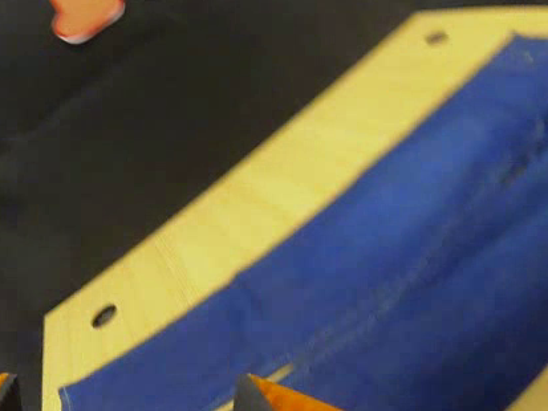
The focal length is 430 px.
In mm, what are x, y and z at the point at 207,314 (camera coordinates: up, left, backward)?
(-179, 89, -590)

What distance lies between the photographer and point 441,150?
602 mm

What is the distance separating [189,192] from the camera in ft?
2.668

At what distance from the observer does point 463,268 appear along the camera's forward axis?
0.425m

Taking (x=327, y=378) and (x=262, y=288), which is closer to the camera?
(x=327, y=378)

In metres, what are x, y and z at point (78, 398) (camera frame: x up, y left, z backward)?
(-0.349, 0.277, -0.547)

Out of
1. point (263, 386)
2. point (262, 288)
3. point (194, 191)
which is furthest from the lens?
point (194, 191)

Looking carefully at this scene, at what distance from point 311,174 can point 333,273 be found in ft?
0.905

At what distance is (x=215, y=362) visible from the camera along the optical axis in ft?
1.646

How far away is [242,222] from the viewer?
755mm

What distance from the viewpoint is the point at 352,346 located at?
0.425 meters

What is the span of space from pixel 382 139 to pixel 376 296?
34.5cm

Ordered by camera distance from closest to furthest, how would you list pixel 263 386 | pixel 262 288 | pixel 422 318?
pixel 263 386 → pixel 422 318 → pixel 262 288

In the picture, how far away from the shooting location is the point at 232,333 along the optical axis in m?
0.534

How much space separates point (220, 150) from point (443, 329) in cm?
56.7

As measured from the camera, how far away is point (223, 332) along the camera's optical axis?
54.1 cm

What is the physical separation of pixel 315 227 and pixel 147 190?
1.091 feet

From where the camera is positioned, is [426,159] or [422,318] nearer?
[422,318]

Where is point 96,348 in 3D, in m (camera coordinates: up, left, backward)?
(-0.284, 0.288, -0.644)

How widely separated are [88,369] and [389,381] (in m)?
0.491

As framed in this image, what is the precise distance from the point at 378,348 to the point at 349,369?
0.037 meters

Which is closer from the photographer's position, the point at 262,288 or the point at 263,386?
the point at 263,386

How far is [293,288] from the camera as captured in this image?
0.549 m
